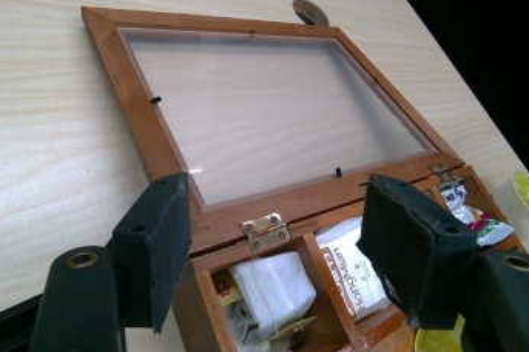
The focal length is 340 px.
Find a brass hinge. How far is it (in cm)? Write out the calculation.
Pixel: (267, 232)
Endpoints: (261, 218), (270, 244)
Size in pixels = √((270 − 261)² + (244 − 218)²) = 28 px
True size ≈ 1.4 cm
Distance from the camera = focal length × true size / size in pixels = 340 × 1.4 / 28 = 17.0 cm
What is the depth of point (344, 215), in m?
0.20
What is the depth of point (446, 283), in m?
0.07
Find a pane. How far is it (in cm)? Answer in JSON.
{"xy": [279, 116], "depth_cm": 28.5}
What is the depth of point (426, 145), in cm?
28.5
